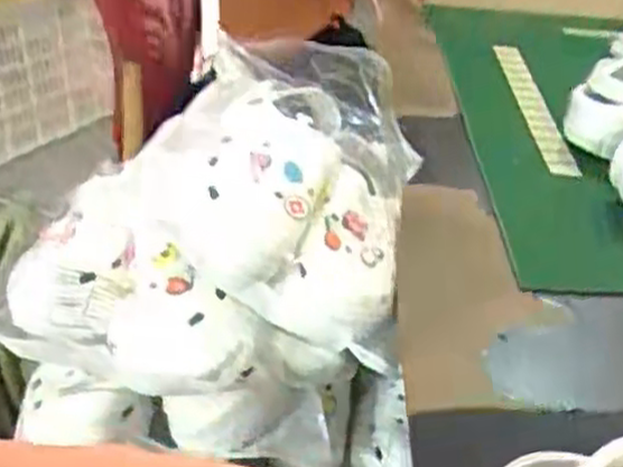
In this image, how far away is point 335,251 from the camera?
0.725m

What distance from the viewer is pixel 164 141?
74.1 cm

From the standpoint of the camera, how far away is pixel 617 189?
0.867 metres

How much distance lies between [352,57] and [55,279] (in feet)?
1.192

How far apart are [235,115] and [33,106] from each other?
4.089ft

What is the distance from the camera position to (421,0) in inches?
57.57

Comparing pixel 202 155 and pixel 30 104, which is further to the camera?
pixel 30 104

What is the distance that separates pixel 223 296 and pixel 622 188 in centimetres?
45.1

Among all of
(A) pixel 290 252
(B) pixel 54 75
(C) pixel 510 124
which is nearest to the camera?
(A) pixel 290 252

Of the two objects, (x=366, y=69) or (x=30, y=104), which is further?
(x=30, y=104)

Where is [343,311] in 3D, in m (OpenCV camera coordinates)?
(0.027, 0.067, 0.704)

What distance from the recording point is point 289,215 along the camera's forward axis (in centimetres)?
68.9

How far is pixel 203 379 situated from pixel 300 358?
9.5 centimetres

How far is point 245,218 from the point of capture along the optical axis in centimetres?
67.3

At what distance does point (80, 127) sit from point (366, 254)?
121.8 cm

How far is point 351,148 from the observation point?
802 millimetres

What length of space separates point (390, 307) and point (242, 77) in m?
0.264

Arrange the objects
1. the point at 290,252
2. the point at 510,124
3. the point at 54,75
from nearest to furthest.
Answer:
the point at 290,252
the point at 510,124
the point at 54,75

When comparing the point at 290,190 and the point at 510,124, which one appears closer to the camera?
the point at 290,190

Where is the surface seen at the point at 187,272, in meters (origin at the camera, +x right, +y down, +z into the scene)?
(-0.102, 0.033, 0.713)

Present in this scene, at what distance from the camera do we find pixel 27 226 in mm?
772

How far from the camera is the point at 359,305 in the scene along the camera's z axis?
70.2 centimetres

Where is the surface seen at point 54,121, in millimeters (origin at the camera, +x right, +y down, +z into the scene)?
(-524, -229, 1828)
